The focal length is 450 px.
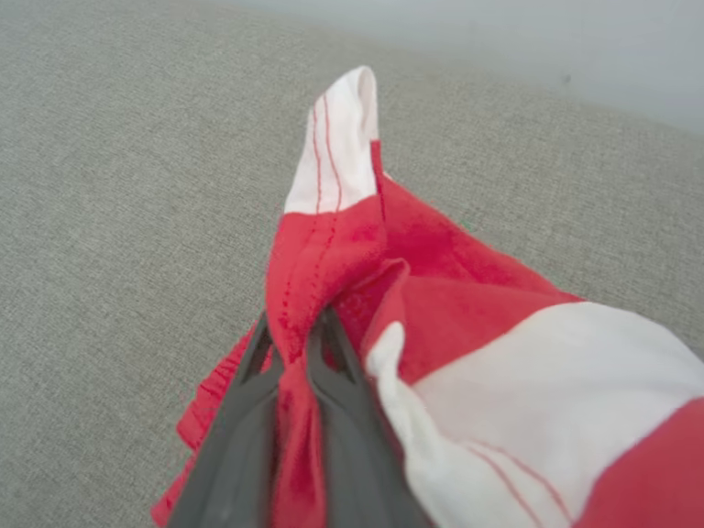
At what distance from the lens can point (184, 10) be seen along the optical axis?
331mm

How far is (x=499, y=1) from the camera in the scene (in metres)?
0.399

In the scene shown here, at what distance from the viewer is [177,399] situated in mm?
179

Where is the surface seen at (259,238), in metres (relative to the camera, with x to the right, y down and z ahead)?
(-0.045, -0.012, 0.217)

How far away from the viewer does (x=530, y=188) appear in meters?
0.233

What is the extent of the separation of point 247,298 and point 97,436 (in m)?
0.086

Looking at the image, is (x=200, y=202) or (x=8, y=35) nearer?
(x=200, y=202)

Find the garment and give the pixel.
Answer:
(368, 260)

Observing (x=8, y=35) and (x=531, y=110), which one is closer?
(x=531, y=110)

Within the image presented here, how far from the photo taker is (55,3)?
34.5cm

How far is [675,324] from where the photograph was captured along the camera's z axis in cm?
19.1

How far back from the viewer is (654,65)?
0.382m

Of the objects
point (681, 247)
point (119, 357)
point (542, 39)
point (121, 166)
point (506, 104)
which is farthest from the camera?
point (542, 39)

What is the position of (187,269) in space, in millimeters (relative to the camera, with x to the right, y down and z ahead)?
(-79, 3, 209)

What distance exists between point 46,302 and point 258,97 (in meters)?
0.164

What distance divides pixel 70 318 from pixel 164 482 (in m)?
0.091

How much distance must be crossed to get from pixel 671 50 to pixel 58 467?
0.483 metres

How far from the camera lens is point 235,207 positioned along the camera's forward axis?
0.227 metres
